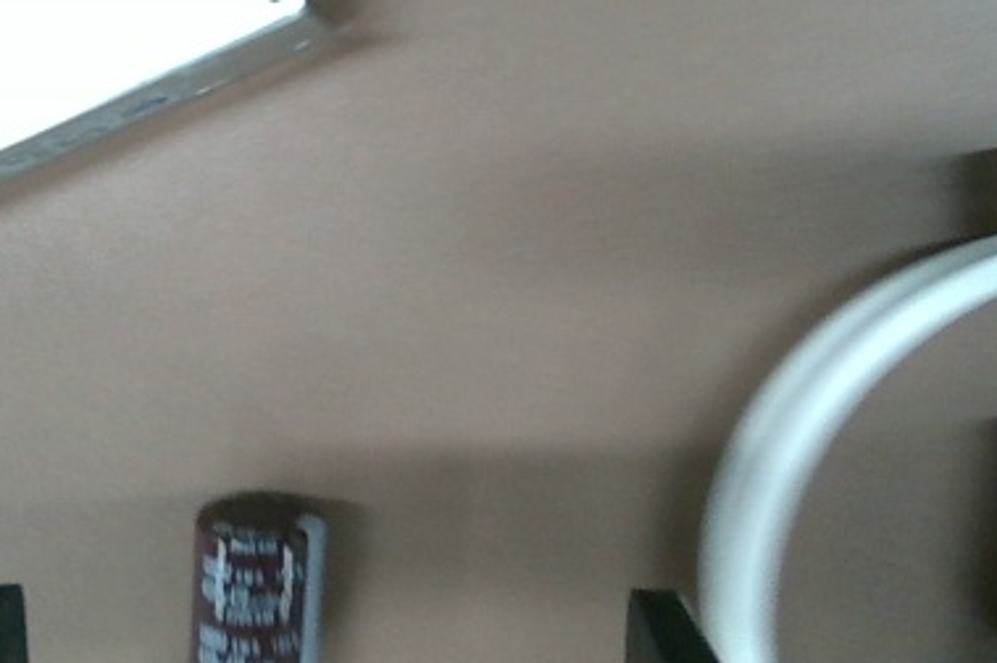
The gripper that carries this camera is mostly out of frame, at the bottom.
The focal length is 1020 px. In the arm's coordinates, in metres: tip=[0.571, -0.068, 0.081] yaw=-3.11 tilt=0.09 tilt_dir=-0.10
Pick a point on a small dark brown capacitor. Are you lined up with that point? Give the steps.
Small dark brown capacitor: pixel (256, 611)
Spot straight below the gripper: (379, 488)
Gap right in the image ≈ -0.026 m
Gap up in the image ≈ -0.020 m
Image right, in the arm's axes = (cos(yaw), sin(yaw)) = (cos(-3.11), sin(-3.11)) = (-1.000, -0.032)
Image up, in the arm's axes = (-sin(yaw), cos(yaw)) = (0.032, -1.000)
Move = gap right · image right + gap up · image up = -0.026 · (-1.000, -0.032) + (-0.020) · (0.032, -1.000) = (0.025, 0.021) m
New position = tip + move = (0.571, -0.068) + (0.025, 0.021) = (0.596, -0.047) m
Distance to move = √(0.025² + 0.021²) = 0.033 m
Lined up (within 0.02 m)? 0.033 ≥ 0.02, so no
